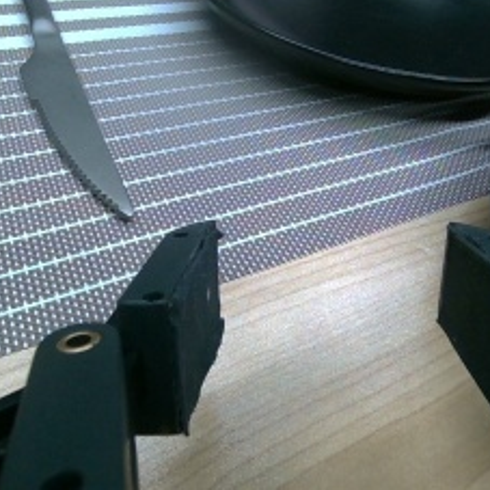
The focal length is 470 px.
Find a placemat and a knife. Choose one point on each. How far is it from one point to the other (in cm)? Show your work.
Placemat: pixel (257, 150), depth ≈ 18.3 cm
Knife: pixel (50, 80), depth ≈ 18.9 cm
Offset across the image ≈ 8.9 cm
Depth offset = 18.9 - 18.3 = 0.6 cm
Straight-line distance = sqrt(offset across the image^2 + depth offset^2) = sqrt(8.9^2 + 0.6^2) = 8.9 cm
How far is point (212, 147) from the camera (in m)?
0.18
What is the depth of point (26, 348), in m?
0.12
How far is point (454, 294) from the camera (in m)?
0.09
